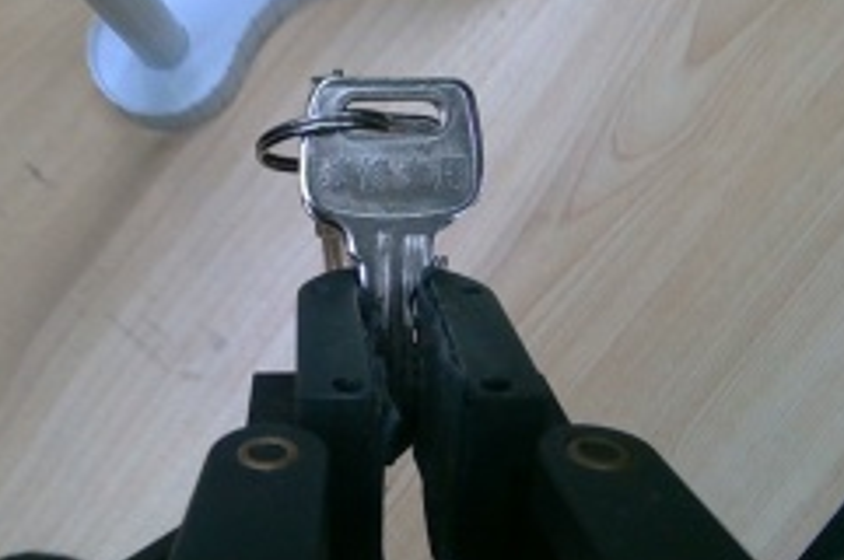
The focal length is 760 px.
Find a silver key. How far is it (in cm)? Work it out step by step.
Pixel: (390, 180)
Edges: (392, 82), (392, 341)
Apparent span = 341 − 82 = 259 px
Actual span ≈ 3.4 cm
Depth = focal length × actual span / apparent span = 760 × 3.4 / 259 = 10.0 cm
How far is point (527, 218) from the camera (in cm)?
27.3
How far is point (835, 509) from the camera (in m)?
0.25
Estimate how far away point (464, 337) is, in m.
0.09
